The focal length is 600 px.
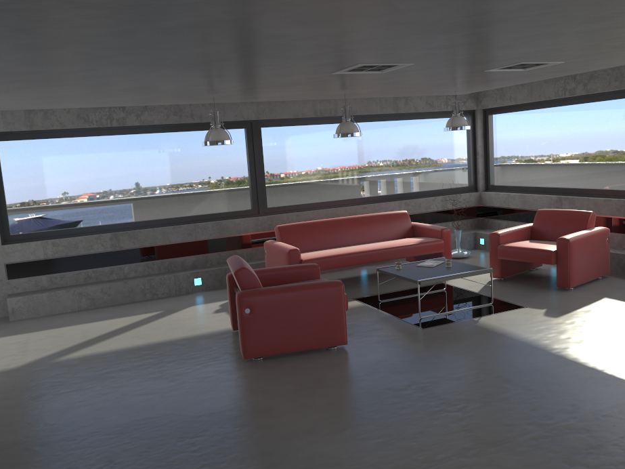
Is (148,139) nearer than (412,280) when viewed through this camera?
No

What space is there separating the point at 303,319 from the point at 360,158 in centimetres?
503

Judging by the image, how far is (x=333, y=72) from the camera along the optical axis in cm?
568

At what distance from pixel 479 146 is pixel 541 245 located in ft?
11.8

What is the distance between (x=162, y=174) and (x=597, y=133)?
252 inches

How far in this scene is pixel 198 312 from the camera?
7.62 meters

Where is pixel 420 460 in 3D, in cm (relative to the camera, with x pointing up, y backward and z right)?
(-139, -369, 66)

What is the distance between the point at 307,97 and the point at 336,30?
444cm

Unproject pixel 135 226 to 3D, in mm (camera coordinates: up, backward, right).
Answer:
(114, -8775, -2582)

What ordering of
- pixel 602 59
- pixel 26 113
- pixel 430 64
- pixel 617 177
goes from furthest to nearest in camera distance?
pixel 617 177 > pixel 26 113 > pixel 602 59 > pixel 430 64

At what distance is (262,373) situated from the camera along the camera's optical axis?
536 centimetres

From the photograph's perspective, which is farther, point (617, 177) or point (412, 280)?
point (617, 177)

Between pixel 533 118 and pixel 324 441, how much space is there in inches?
299

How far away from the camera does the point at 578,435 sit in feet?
12.7

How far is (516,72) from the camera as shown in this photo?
22.4 feet

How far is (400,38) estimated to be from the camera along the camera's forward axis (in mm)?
4114

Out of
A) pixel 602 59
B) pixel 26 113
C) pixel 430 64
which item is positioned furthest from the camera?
pixel 26 113

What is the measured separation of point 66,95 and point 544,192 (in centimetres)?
729

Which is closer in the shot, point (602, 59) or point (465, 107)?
point (602, 59)

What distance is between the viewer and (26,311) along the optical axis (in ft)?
26.0

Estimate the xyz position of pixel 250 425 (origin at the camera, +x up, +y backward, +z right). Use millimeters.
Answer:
(-1380, -4326, -445)

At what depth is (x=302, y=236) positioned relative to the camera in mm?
8811

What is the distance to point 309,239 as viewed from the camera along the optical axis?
8.84 meters
